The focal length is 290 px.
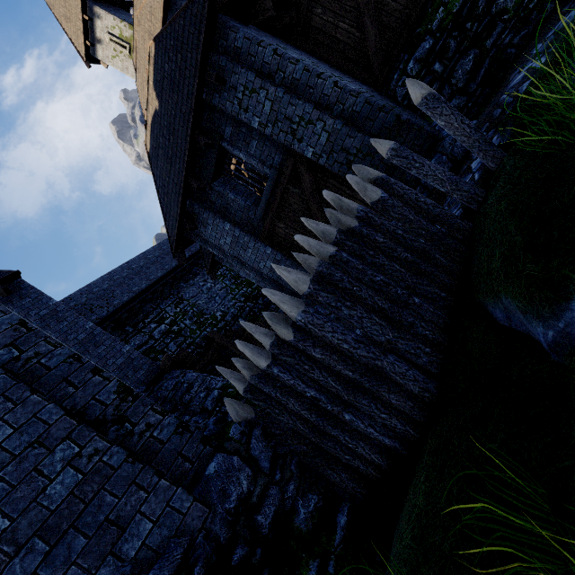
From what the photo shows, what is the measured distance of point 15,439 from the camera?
252 centimetres

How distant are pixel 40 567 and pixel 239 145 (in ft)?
26.2

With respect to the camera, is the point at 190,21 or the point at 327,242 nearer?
the point at 327,242

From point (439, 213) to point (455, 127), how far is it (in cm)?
132

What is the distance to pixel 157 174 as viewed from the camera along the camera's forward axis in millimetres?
9953

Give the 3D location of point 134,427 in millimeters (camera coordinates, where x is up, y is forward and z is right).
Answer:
(-1493, 3072, -1637)

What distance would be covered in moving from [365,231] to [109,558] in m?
3.78

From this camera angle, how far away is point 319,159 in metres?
6.80

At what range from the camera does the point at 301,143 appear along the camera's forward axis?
22.2 ft

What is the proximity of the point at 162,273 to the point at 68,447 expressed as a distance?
19.1 metres

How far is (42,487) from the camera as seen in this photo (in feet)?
7.81

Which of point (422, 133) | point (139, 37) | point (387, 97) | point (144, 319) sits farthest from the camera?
point (144, 319)

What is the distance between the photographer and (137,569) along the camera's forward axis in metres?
2.25

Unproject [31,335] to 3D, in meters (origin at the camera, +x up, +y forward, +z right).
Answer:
(-0.56, 3.33, -2.96)

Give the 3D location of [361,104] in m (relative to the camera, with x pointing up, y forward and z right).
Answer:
(3.87, 6.09, 1.57)

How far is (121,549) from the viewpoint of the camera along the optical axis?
2303mm

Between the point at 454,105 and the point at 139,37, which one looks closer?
the point at 454,105

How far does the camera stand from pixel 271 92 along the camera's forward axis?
21.1 feet

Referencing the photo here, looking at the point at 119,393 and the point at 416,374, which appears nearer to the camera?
the point at 416,374

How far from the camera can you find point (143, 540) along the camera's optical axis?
2.38m

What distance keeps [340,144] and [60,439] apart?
22.4ft

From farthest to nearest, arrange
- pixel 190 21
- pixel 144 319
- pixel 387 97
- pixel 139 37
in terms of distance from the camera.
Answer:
1. pixel 144 319
2. pixel 139 37
3. pixel 387 97
4. pixel 190 21

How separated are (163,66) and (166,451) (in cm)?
962
